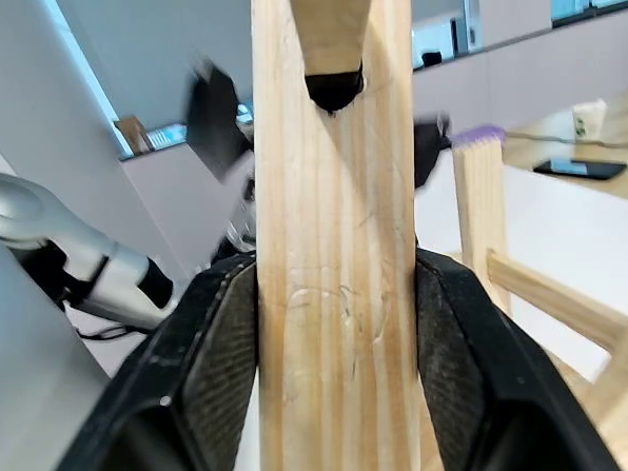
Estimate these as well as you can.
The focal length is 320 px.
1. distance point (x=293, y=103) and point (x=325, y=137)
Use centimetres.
1.2 centimetres.
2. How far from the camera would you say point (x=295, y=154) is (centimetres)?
8.5 centimetres.
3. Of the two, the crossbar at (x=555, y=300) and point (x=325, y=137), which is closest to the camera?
Point (x=325, y=137).
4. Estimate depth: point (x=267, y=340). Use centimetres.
8.5 centimetres.
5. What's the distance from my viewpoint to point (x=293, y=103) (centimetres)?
8.5 centimetres.
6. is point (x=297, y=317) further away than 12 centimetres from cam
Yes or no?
No.
